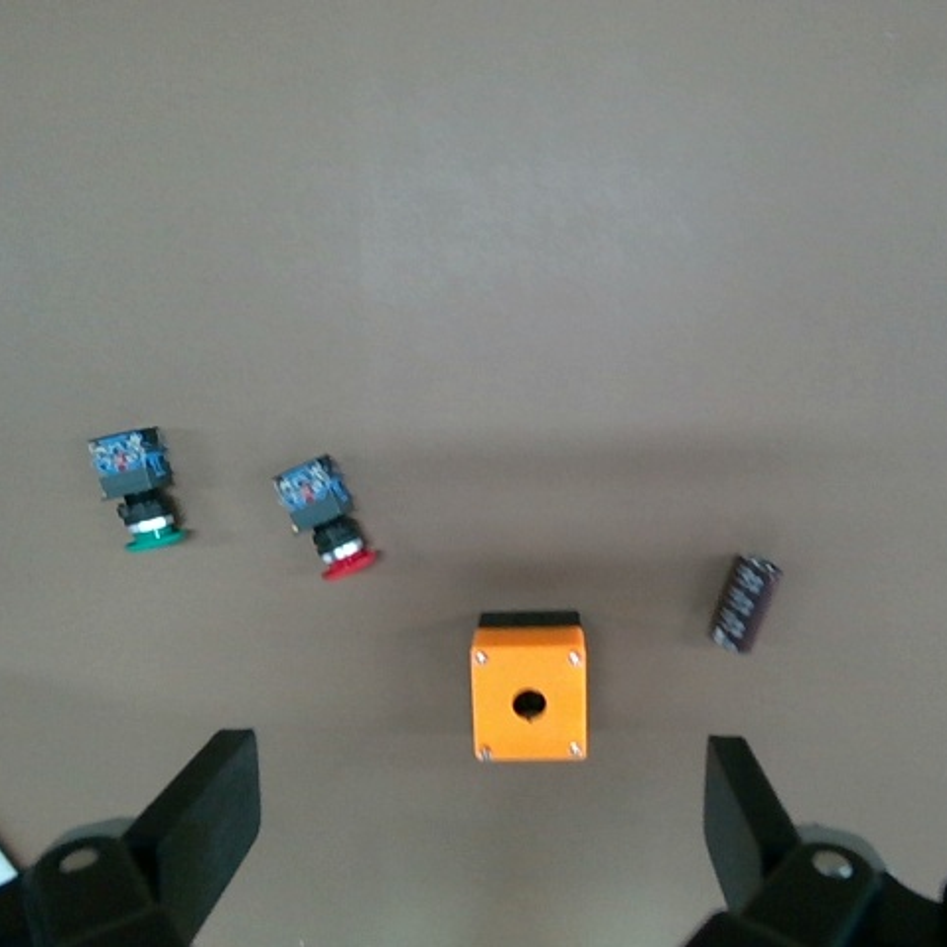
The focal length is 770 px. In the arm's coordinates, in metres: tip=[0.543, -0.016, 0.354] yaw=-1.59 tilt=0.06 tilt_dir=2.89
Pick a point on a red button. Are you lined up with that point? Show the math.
Red button: pixel (328, 521)
Going straight down, the gripper lands at: (525, 474)
Offset right in the image ~ -0.129 m
Offset up in the image ~ -0.026 m
Image right, in the arm's axes = (cos(yaw), sin(yaw)) = (cos(-1.59), sin(-1.59)) = (-0.019, -1.000)
Image up, in the arm's axes = (-sin(yaw), cos(yaw)) = (1.000, -0.019)
Move = offset right * image right + offset up * image up = -0.129 * (-0.019, -1.000) + (-0.026) * (1.000, -0.019) = (-0.024, 0.129) m
Target = tip + move = (0.543, -0.016) + (-0.024, 0.129) = (0.519, 0.113) m
Distance to move = sqrt((-0.024)**2 + 0.129**2) = 0.131 m
Lined up (within 0.02 m)? 0.131 >= 0.02, so no
